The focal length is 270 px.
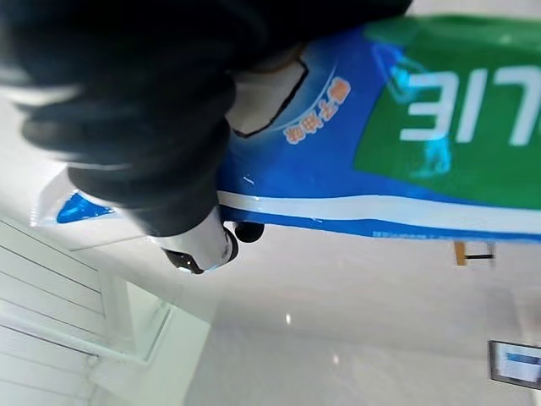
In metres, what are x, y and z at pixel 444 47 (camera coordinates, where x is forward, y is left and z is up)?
(0.068, -0.048, 0.043)

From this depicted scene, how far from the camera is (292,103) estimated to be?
11.2cm

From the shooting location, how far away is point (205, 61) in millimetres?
72

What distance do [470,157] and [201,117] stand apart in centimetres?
9.2

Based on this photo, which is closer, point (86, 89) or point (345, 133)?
point (86, 89)

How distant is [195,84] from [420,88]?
0.07 m

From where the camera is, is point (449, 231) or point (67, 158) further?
point (449, 231)

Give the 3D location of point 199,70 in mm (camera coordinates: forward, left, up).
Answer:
(71, 15, 38)

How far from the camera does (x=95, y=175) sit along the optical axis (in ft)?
0.23

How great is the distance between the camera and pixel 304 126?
11.8cm

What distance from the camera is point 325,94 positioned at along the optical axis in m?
0.11

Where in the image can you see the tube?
[423,169]

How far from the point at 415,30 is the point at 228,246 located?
0.333 ft

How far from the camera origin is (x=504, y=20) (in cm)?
7.1

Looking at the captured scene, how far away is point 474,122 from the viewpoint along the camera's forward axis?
0.284ft

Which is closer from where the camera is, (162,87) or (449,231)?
(162,87)

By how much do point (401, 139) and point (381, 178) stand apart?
16 mm

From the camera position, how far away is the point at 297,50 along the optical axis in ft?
0.32
